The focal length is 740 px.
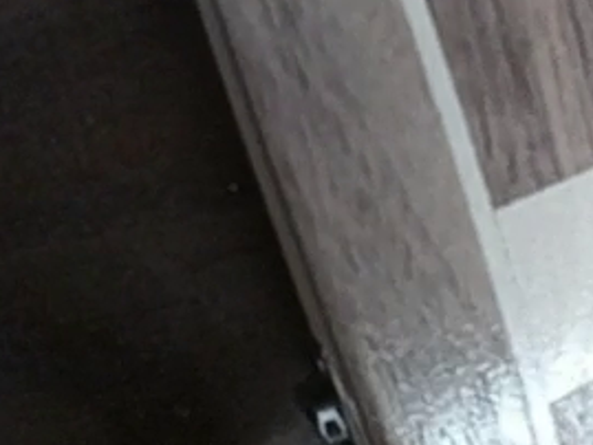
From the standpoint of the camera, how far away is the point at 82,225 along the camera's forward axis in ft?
0.368

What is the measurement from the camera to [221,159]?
115mm

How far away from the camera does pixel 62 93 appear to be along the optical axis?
10.9 cm

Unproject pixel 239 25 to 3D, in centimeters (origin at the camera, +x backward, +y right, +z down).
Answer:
(-8.9, -0.7, -2.4)

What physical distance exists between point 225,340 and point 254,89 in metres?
0.046

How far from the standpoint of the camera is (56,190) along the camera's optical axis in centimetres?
11.1

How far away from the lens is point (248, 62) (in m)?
0.089

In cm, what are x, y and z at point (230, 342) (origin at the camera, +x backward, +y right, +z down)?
(-11.8, -1.1, 1.9)

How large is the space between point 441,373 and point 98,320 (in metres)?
0.054

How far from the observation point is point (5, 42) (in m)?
0.107

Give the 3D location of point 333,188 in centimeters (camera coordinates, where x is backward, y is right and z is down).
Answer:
(-9.3, 0.5, -0.4)

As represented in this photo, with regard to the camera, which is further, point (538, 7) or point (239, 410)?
point (239, 410)

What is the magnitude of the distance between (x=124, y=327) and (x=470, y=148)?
6.0cm

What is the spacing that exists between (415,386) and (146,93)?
0.193 feet

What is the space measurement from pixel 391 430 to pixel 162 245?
0.147 ft

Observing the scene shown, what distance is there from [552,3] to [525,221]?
3.1 centimetres

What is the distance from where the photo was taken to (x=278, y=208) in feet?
0.324

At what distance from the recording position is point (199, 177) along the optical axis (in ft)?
0.375

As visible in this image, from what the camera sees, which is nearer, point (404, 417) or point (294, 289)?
point (404, 417)

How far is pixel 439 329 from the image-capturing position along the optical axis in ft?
0.321
